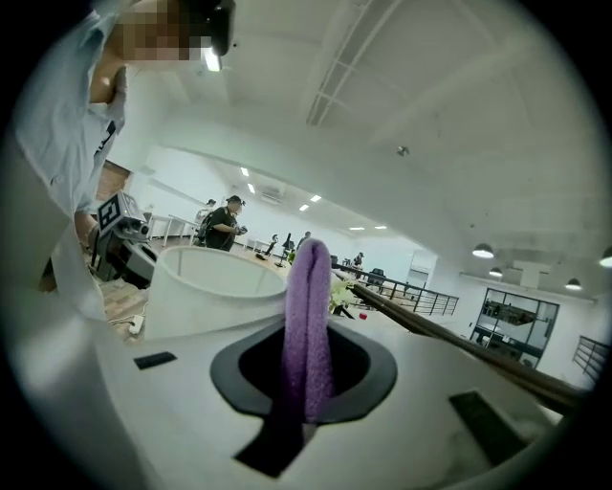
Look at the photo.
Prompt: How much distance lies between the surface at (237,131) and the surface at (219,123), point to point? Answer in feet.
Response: Estimated: 1.4 feet.

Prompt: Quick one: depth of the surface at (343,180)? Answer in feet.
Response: Approximately 8.5 feet.

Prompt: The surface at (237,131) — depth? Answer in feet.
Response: About 6.7 feet.

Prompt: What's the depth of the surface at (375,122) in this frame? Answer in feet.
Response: Around 6.3 feet.

